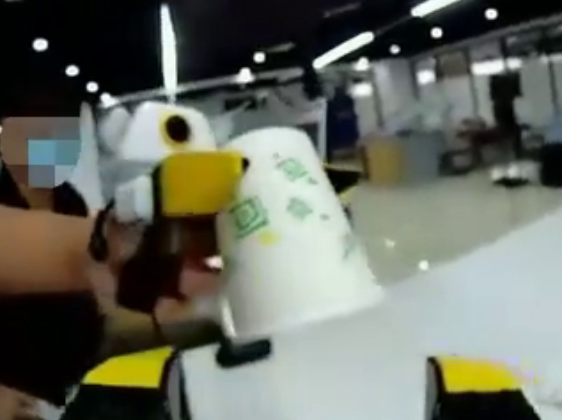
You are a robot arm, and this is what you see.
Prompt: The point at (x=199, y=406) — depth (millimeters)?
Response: 481 mm, roughly.

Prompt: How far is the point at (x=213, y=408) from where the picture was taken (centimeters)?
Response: The depth is 47.6 cm.

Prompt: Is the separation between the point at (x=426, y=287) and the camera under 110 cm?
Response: Yes.

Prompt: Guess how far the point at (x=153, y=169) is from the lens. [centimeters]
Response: Roughly 24.1 cm.

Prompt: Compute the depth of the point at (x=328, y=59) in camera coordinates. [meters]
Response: 6.151 m or so.

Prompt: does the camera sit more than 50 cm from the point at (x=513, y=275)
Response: Yes.

